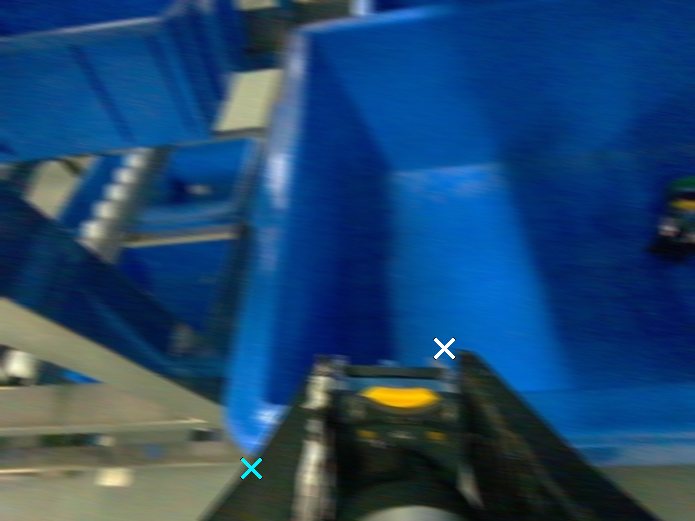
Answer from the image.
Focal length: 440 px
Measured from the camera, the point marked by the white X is 375 mm away.
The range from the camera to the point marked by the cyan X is 66 mm.
